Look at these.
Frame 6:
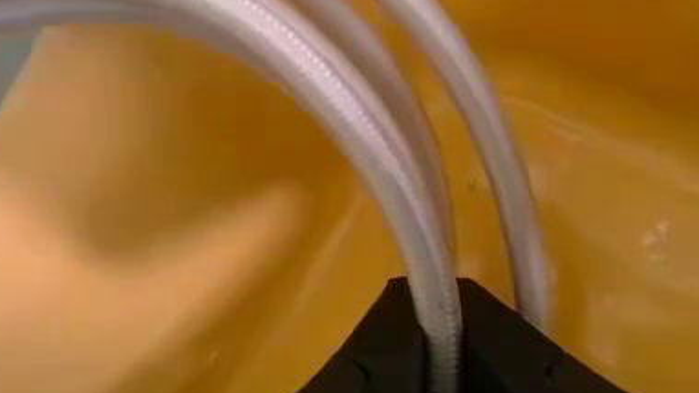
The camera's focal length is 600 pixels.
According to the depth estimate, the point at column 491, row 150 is 97 millimetres from the camera.
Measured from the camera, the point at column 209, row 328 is 133 millimetres away.
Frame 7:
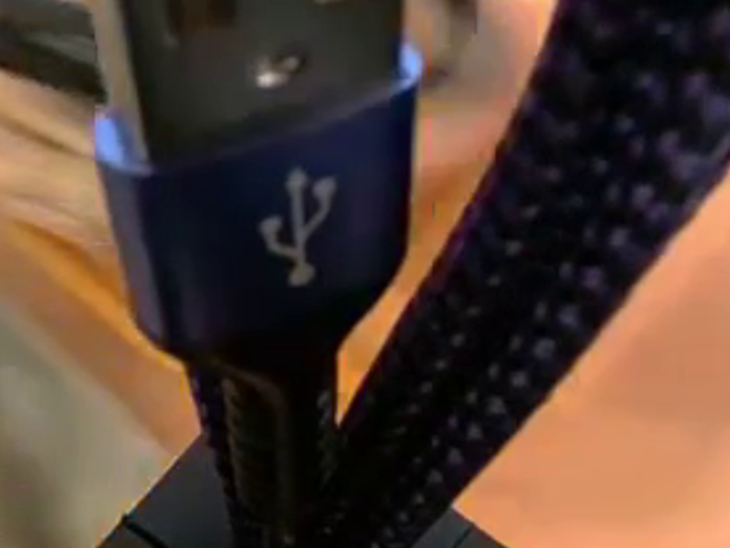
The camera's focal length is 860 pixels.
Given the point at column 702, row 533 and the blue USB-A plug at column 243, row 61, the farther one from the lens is the point at column 702, row 533.
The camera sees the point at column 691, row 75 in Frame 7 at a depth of 47 millimetres.
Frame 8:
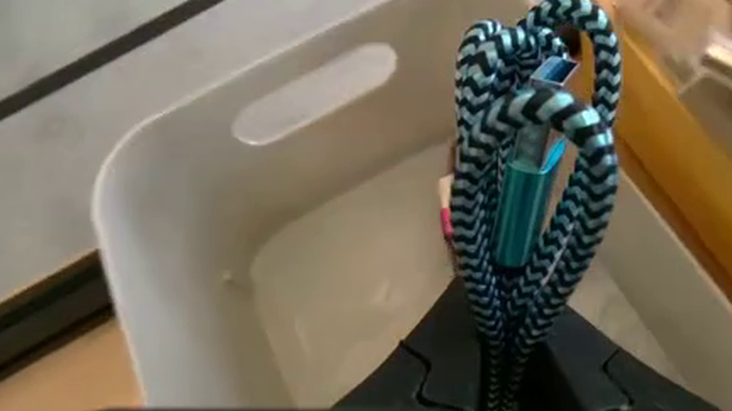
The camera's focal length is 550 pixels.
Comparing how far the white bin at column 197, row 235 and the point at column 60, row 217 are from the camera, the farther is the point at column 60, row 217.
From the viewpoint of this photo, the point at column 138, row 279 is 156 millimetres away.
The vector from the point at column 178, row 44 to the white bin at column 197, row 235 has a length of 1460 millimetres.
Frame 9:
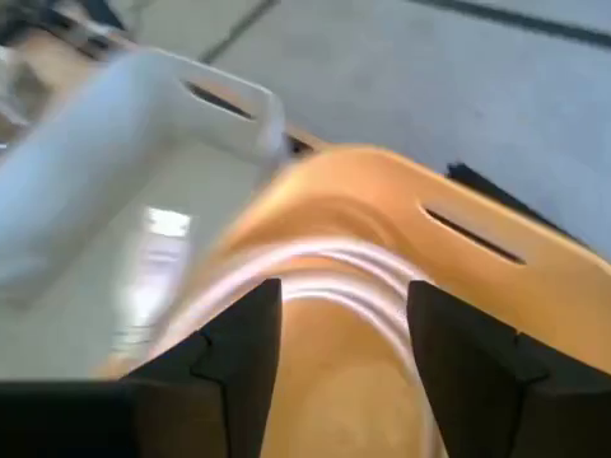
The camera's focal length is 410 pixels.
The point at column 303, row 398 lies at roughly 194 millimetres from the camera.
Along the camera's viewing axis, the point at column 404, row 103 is 1169 millimetres out.
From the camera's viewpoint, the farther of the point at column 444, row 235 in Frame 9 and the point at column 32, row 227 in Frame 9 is the point at column 32, row 227 in Frame 9.
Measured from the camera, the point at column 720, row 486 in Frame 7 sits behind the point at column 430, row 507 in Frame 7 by 203 millimetres.
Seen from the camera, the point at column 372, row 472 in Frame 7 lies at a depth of 64 millimetres.
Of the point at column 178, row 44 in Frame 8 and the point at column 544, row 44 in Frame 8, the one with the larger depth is the point at column 178, row 44 in Frame 8.
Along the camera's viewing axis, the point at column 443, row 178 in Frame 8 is 220 millimetres out.
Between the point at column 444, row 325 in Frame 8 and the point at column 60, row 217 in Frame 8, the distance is 1448 millimetres.
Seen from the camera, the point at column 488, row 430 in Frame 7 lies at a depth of 60 millimetres.
